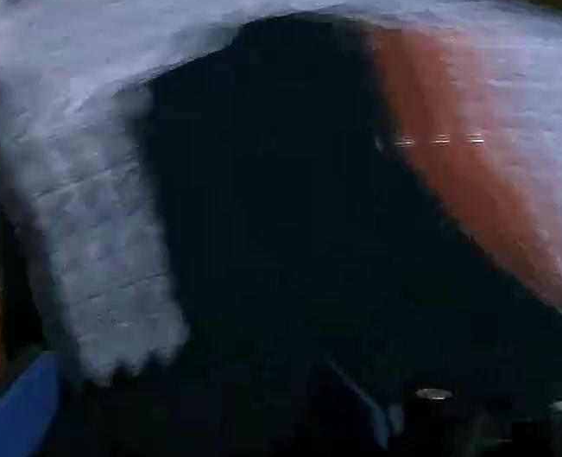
| line length pixel [490, 379] to pixel [504, 319] (millimeters) | 39 |
| farther from viewpoint pixel [490, 379] vs pixel [493, 244] | pixel [493, 244] |
| sensor-to-pixel [281, 254] distance (millimeters) | 342 |
